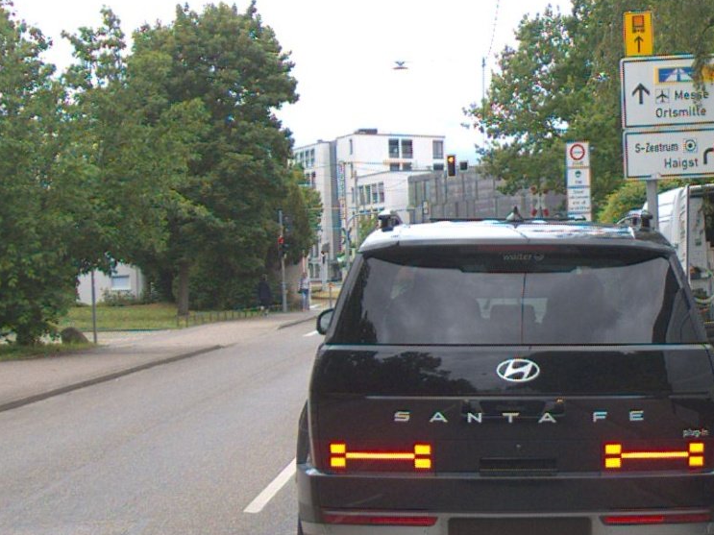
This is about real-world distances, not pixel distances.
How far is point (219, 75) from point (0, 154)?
27.5 m

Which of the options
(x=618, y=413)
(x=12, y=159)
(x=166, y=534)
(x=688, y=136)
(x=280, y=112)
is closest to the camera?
(x=618, y=413)

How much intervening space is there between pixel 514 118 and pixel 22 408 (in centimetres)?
4335

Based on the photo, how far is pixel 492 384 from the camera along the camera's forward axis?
560cm

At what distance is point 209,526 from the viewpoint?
30.9 feet

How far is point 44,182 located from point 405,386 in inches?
1101

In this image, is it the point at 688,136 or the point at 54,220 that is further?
the point at 54,220

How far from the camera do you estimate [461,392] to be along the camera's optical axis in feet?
19.4

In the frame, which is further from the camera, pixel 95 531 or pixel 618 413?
pixel 95 531

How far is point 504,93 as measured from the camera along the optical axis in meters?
63.8

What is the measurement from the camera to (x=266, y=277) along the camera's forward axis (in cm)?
7300

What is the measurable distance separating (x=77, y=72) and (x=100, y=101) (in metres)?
2.23

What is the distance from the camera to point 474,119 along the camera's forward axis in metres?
62.6

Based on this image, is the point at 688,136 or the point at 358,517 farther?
the point at 688,136

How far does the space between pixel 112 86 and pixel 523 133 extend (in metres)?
27.9

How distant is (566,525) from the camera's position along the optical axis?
233 inches

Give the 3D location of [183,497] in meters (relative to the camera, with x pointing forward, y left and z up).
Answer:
(10.84, 1.18, -1.50)

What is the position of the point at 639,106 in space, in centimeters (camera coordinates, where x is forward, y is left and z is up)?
(2271, -417, 229)

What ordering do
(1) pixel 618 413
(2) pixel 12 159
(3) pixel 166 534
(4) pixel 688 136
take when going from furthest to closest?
(2) pixel 12 159 > (4) pixel 688 136 > (3) pixel 166 534 > (1) pixel 618 413

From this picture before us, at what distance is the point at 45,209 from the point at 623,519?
28676 millimetres

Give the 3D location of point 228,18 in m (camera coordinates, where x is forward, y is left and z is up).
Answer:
(60.84, 4.95, 9.18)

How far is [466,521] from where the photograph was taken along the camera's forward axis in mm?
5882

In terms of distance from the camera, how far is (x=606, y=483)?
233 inches
